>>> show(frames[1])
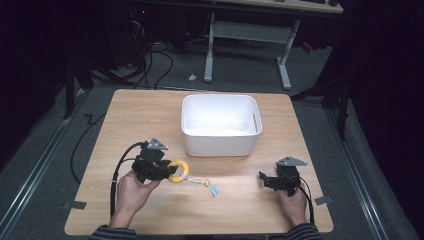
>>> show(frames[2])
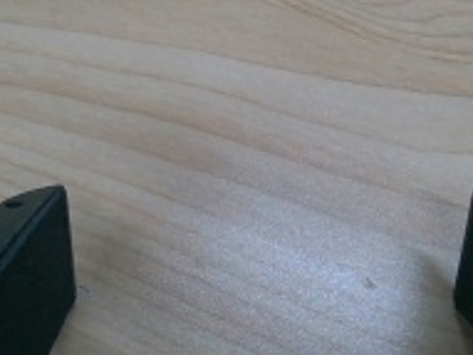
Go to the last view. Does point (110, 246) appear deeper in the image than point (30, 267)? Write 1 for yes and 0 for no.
1
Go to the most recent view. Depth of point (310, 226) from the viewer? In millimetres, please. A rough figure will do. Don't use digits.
One hundred nine millimetres
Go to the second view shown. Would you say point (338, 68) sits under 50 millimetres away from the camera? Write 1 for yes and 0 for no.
0
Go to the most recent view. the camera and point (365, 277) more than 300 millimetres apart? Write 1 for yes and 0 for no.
0
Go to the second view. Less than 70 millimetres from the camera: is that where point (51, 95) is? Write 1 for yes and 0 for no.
0
